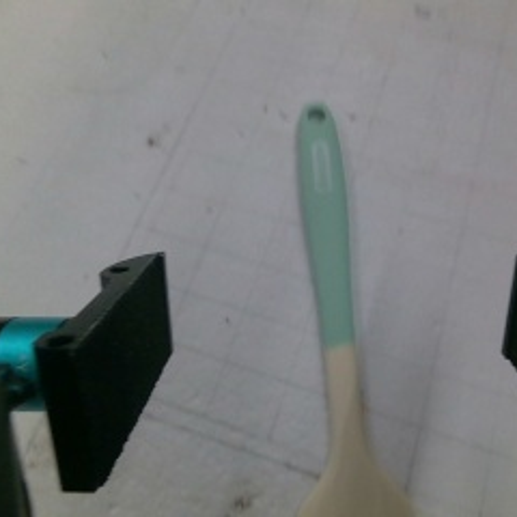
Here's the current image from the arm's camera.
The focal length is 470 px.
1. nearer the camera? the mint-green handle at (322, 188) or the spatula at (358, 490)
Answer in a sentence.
In the comparison between the mint-green handle at (322, 188) and the spatula at (358, 490), the closer to the camera is the spatula.
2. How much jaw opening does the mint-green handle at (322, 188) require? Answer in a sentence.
The real width of the mint-green handle at (322, 188) is roughly 17 mm.
